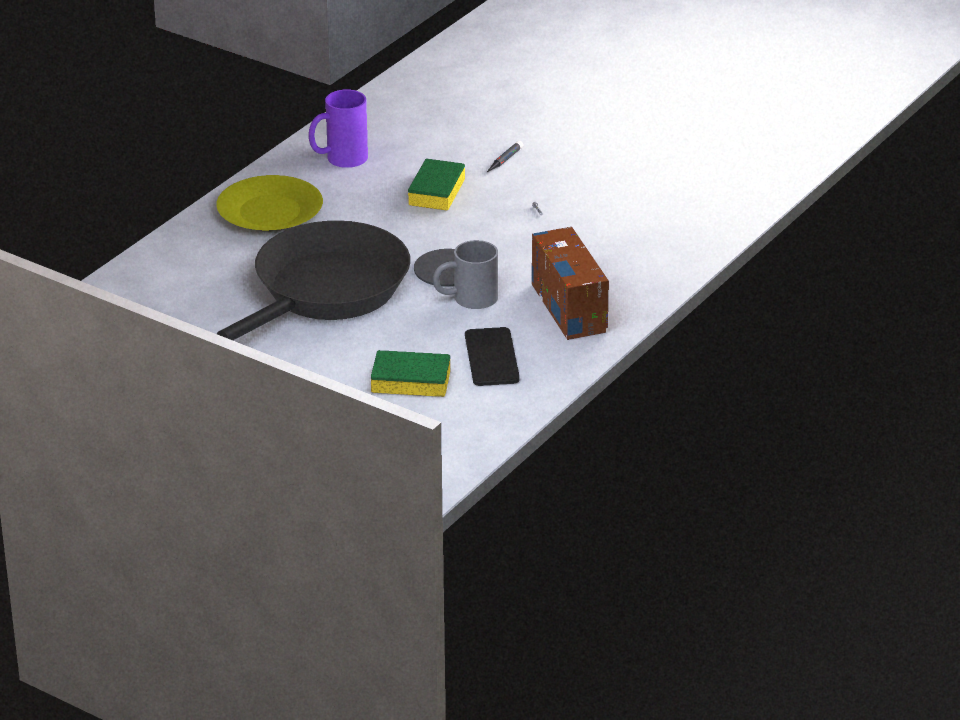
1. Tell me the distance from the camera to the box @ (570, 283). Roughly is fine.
452 cm
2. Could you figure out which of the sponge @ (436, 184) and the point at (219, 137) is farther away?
the point at (219, 137)
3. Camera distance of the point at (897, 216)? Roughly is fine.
611 cm
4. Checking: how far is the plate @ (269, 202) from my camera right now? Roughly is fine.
489 cm
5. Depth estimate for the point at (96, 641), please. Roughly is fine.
476 cm
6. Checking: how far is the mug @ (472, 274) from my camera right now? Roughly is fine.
460 cm
